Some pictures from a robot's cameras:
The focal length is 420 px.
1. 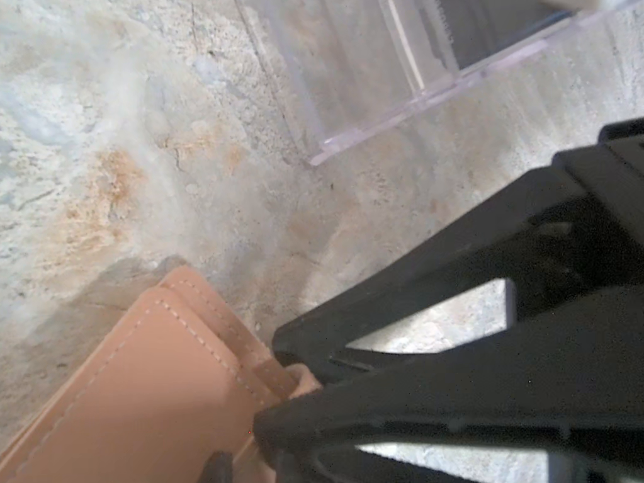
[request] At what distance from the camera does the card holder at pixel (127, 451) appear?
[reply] 88 mm.
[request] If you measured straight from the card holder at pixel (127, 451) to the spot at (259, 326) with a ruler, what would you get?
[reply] They're about 44 mm apart.
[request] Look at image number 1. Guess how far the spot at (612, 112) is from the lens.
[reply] Estimated at 257 mm.
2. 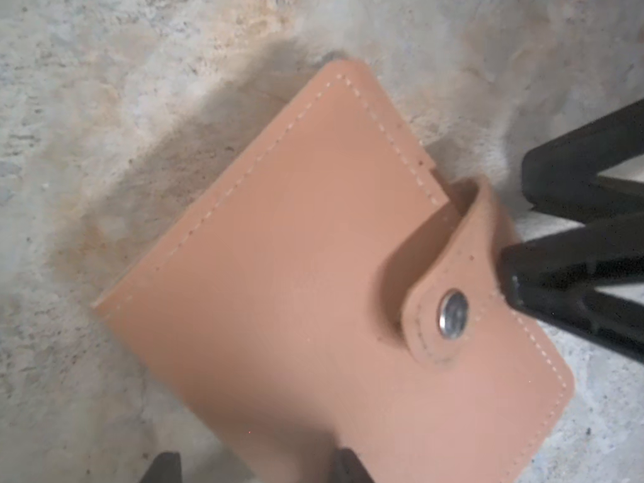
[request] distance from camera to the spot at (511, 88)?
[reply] Looks like 129 mm.
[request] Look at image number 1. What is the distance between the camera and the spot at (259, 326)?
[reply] Maybe 119 mm.
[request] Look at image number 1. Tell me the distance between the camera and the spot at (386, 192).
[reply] Close to 152 mm.
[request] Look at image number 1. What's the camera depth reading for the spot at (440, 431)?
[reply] Approximately 78 mm.
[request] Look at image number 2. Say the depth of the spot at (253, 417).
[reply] Around 93 mm.
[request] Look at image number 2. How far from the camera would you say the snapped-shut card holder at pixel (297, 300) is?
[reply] 94 mm or so.
